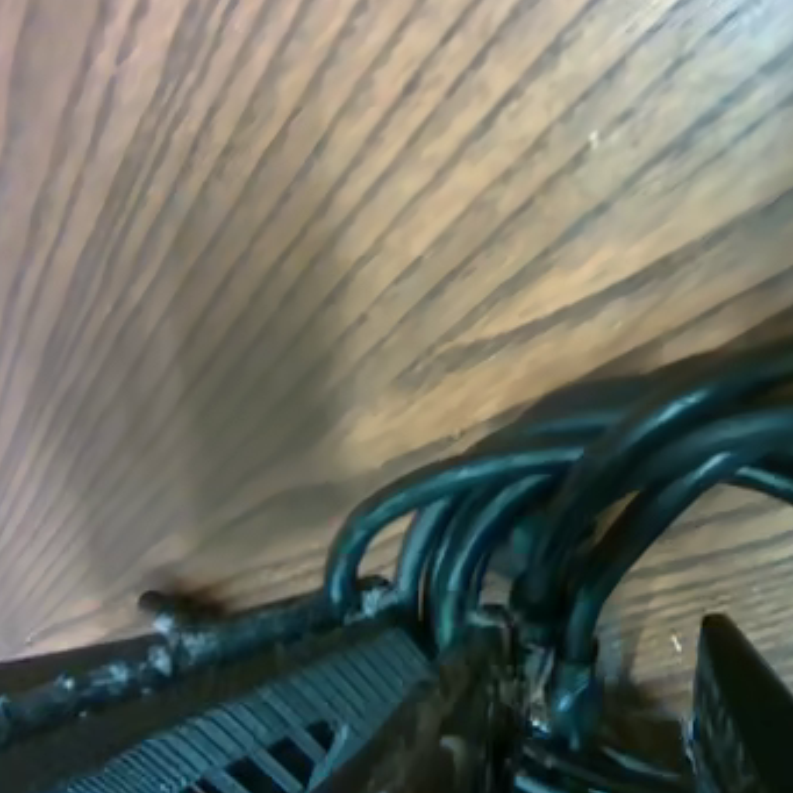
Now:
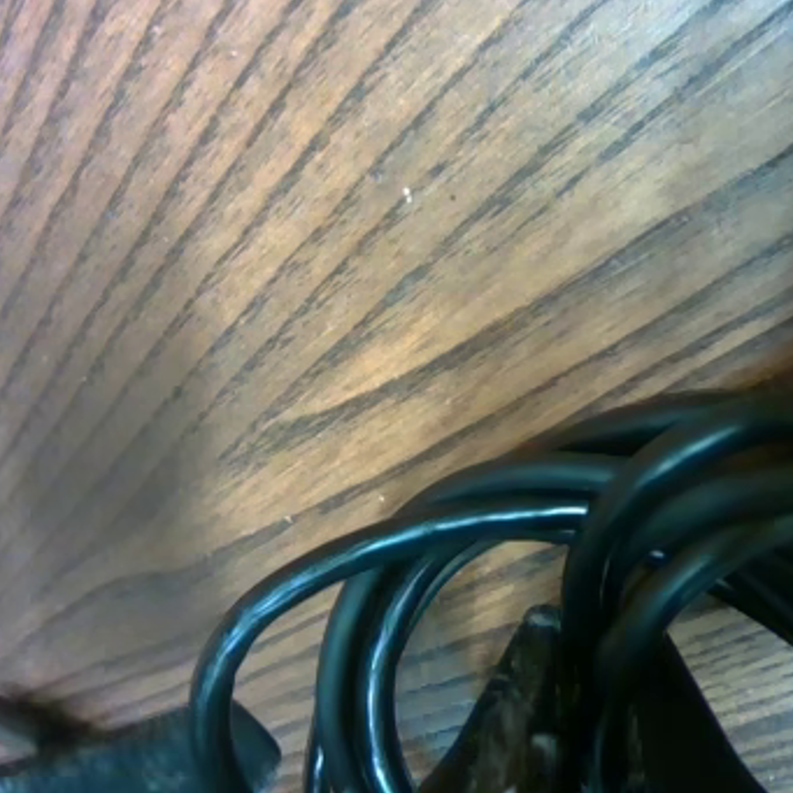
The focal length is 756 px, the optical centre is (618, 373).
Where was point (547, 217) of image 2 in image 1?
[724, 160]
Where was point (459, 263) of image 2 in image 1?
[637, 202]
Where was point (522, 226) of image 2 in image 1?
[699, 168]
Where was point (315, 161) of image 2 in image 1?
[509, 110]
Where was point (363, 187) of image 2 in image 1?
[553, 132]
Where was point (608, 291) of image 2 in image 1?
[776, 227]
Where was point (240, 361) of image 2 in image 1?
[423, 291]
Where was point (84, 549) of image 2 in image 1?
[263, 461]
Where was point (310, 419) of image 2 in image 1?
[484, 343]
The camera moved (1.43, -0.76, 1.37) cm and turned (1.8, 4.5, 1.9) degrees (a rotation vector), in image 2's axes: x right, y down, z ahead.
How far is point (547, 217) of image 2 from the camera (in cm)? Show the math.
Match in image 1: (724, 160)
Lens distortion: small
Corrected for the turn = (724, 160) rotated by (-1.8, -4.5, -1.9) degrees = (657, 185)
Parallax in x = 657 - 547 = 110 px
Pixels from centre = 657 - 618 = 39 px
Depth = (focal length * move right - pixels from centre * move ahead) / parallax = (756 * 1.43 - 39 * 1.37) / 110 = (1081.08 - 53.43) / 110 = 1027.65 / 110 = 9.3 cm
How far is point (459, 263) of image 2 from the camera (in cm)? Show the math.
Match in image 1: (637, 202)
Lens distortion: small
Corrected for the turn = (637, 202) rotated by (-1.8, -4.5, -1.9) degrees = (572, 227)
Parallax in x = 572 - 459 = 113 px
Pixels from centre = 572 - 618 = -46 px
Depth = (focal length * move right - pixels from centre * move ahead) / parallax = (756 * 1.43 - (-46) * 1.37) / 113 = (1081.08 - (-63.02)) / 113 = 1144.1 / 113 = 10.1 cm
